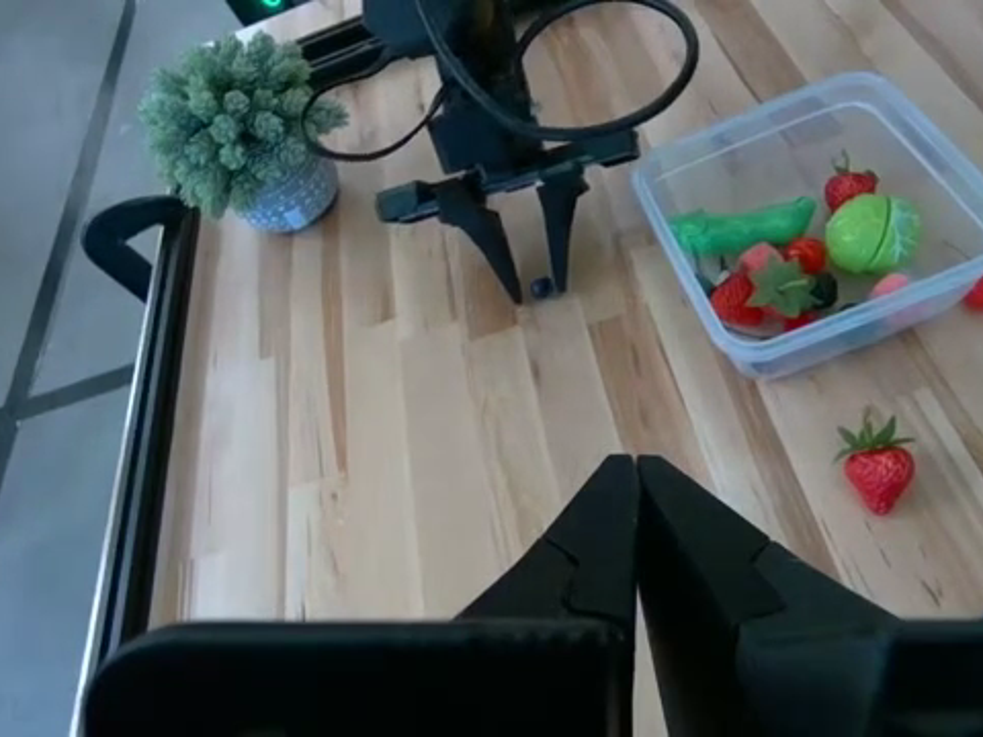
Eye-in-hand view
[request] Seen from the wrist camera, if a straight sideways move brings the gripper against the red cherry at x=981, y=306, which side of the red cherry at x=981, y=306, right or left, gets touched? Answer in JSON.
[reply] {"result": "left"}
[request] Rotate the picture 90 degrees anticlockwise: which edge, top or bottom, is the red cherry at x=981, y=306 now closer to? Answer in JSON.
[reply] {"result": "top"}
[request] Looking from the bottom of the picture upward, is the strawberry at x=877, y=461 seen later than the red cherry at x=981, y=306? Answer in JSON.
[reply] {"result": "no"}
